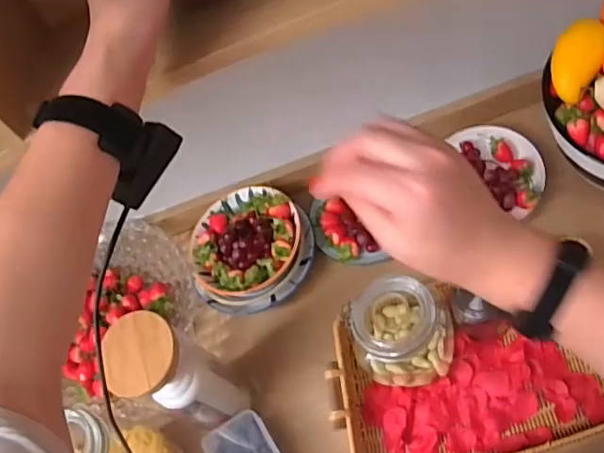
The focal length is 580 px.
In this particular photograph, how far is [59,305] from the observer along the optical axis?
33.7 centimetres

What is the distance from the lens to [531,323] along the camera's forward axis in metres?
0.36

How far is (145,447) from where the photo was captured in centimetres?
69.5

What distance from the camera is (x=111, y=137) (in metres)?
0.38

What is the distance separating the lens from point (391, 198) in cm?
35.2

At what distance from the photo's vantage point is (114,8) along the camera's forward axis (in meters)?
0.37

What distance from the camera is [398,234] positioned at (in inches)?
14.12

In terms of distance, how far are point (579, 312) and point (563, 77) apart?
381mm

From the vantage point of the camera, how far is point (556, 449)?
1.905 ft

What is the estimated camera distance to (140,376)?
573mm

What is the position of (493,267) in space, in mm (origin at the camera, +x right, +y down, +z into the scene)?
(125, 29, 361)

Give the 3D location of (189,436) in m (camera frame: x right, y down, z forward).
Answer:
(-0.152, 0.299, 0.765)

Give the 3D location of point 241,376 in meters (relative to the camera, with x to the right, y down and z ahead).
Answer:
(-0.080, 0.208, 0.778)
